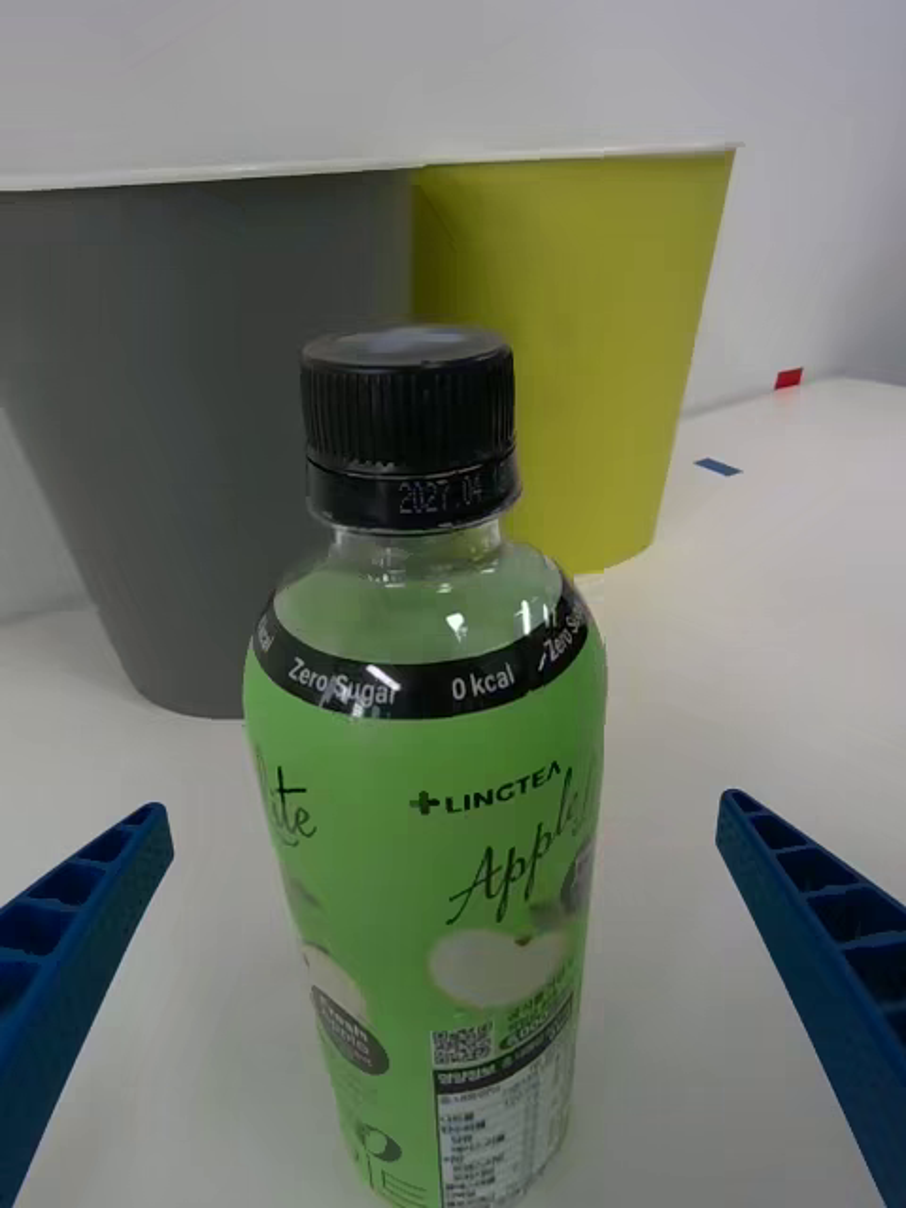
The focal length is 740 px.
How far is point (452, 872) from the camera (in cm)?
11.3
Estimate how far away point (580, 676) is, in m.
0.11
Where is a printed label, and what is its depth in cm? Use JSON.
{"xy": [453, 906], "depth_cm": 11.7}
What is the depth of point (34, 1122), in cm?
9.1
